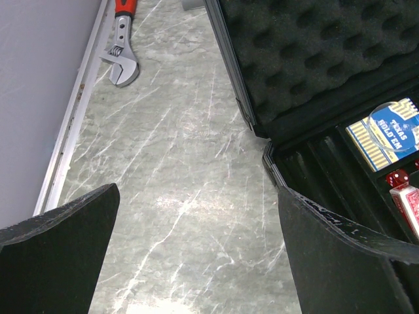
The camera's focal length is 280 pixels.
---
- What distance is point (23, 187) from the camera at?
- 411 mm
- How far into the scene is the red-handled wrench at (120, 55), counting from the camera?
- 443 mm
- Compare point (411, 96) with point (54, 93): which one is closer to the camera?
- point (411, 96)
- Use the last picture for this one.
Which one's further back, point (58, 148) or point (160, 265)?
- point (58, 148)
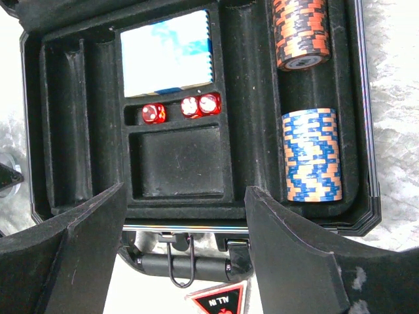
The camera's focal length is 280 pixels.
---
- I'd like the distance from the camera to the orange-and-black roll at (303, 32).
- 208 mm
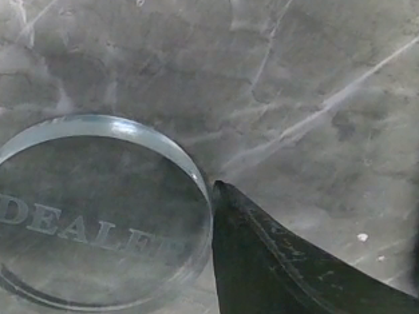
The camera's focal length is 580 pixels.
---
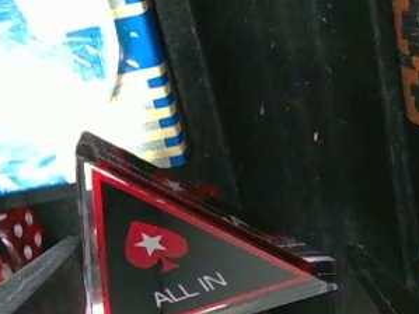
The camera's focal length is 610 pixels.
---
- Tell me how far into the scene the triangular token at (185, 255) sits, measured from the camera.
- 138 mm
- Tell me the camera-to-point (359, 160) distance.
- 168 mm
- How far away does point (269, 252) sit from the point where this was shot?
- 138 mm
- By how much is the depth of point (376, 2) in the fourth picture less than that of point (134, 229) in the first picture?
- 247 mm
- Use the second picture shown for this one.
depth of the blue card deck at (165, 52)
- 259 mm
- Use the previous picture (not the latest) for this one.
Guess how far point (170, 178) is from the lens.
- 148 mm
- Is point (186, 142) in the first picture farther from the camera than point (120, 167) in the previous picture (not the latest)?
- yes
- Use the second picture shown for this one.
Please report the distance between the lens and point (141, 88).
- 269 mm
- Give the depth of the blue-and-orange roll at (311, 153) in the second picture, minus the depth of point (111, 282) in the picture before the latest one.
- 40 mm
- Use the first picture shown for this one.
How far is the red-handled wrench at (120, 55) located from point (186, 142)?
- 179 mm
